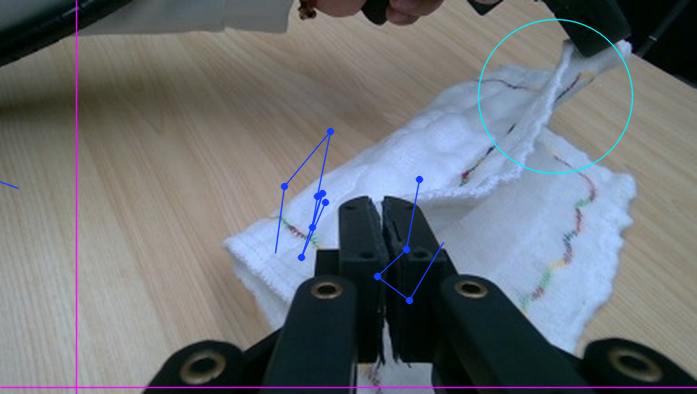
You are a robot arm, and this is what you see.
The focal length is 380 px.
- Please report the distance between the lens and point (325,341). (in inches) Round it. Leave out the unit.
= 2
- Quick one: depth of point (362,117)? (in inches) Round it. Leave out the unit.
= 11
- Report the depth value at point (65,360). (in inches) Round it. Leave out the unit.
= 6
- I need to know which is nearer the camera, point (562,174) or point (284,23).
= point (284,23)
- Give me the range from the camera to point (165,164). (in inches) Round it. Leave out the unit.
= 9
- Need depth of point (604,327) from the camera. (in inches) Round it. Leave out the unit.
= 8
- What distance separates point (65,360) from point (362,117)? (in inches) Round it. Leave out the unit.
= 9
